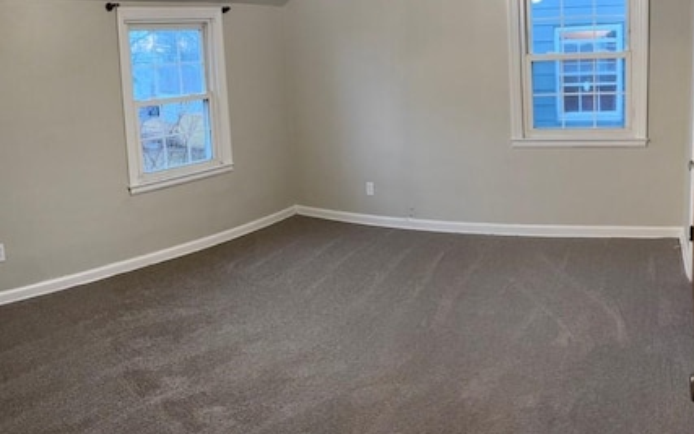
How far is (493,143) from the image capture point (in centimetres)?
561

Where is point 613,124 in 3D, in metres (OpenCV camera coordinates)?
(2.04, -0.71, 5.36)

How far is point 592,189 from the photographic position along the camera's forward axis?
17.8ft

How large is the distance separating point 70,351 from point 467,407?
7.08 ft

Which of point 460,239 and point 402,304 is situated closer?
point 402,304

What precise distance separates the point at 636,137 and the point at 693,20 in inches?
36.0

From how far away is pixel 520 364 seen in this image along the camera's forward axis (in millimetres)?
3433

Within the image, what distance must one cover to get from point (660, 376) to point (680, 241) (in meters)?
2.25

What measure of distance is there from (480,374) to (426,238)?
2482 mm

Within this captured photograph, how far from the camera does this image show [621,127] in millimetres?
5316

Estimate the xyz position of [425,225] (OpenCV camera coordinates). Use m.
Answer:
(0.66, 0.07, 6.03)

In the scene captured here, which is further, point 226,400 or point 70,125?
point 70,125

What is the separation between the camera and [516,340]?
3.71m

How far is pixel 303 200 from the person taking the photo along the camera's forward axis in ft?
22.2

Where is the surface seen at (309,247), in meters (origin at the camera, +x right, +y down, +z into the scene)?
(-0.30, 0.24, 5.65)

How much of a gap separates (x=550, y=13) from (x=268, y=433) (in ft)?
12.7

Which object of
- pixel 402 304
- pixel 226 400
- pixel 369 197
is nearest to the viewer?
pixel 226 400

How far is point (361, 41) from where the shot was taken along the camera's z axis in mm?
5960

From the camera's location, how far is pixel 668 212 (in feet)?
17.3

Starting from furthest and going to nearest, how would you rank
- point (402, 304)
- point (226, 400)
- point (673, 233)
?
point (673, 233), point (402, 304), point (226, 400)

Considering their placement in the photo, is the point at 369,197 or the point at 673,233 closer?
the point at 673,233

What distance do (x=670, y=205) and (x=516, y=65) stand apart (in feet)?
5.10

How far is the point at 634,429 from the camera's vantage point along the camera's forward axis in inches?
111
